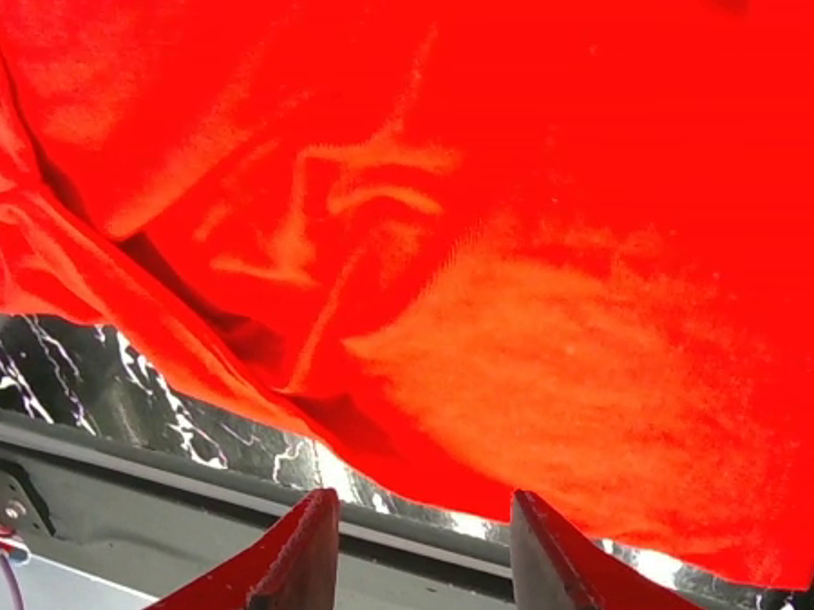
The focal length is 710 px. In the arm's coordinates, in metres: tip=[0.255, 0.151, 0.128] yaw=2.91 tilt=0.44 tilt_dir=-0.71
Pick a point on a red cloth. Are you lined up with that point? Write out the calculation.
Red cloth: at (550, 232)
Where the gripper would land: (561, 266)
Gap right in the picture ≈ -0.005 m
Gap up in the picture ≈ 0.011 m
Picture right, in the arm's axes = (cos(yaw), sin(yaw)) = (cos(2.91), sin(2.91)) = (-0.973, 0.230)
Picture up, in the arm's axes = (-sin(yaw), cos(yaw)) = (-0.230, -0.973)
Move = gap right * picture right + gap up * picture up = -0.005 * (-0.973, 0.230) + 0.011 * (-0.230, -0.973) = (0.002, -0.012) m
Goal = tip + move = (0.255, 0.151) + (0.002, -0.012) = (0.257, 0.139) m
Distance to move = sqrt(0.002^2 + (-0.012)^2) = 0.012 m
Lined up (within 0.02 m)? 0.012 < 0.02, so yes
